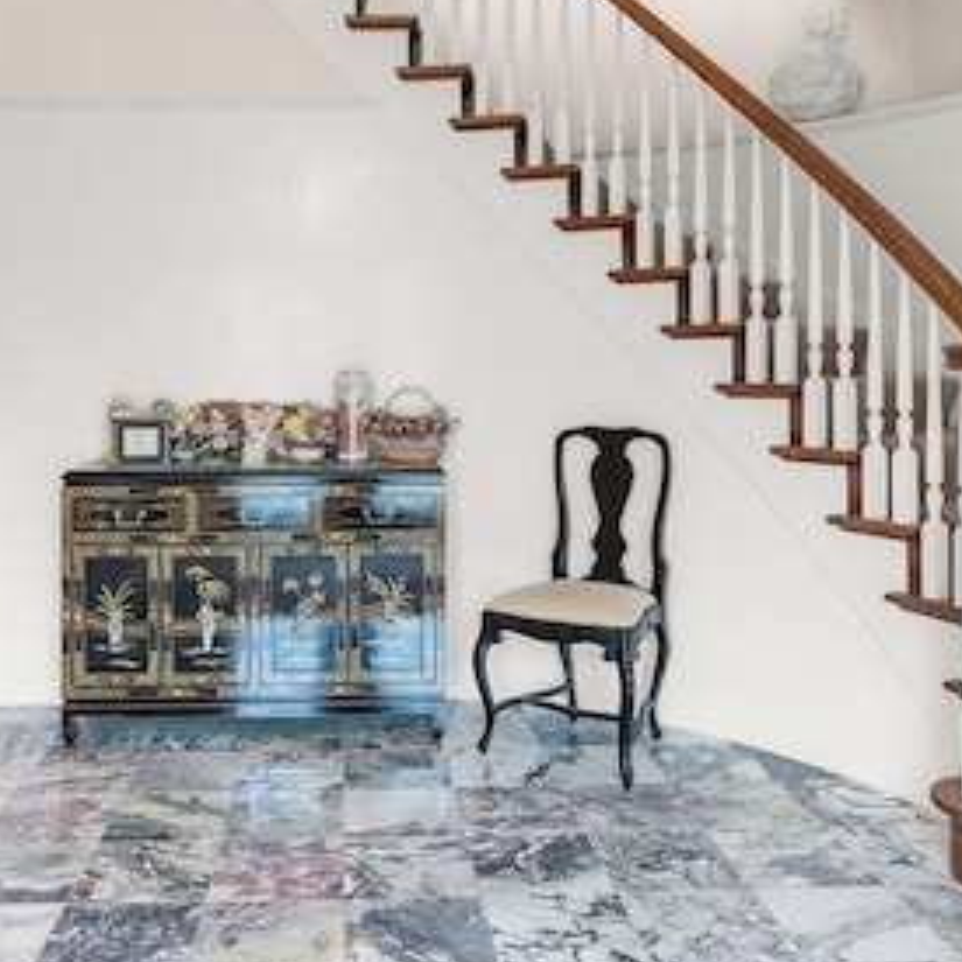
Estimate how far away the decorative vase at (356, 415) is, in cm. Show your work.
Endpoints: (351, 367), (357, 463)
True span: about 34.9 cm
Apparent span = sqrt((357 - 351)^2 + (463 - 367)^2) = 96 px
Focal length: about 1110 px
Depth = focal length * true span / apparent span = 1110 * 34.9 / 96 = 403.5 cm
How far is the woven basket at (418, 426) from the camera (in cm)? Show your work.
Endpoints: (368, 426), (456, 426)
True span: about 31.5 cm
Apparent span = 456 - 368 = 88 px
Depth = focal length * true span / apparent span = 1110 * 31.5 / 88 = 397.3 cm
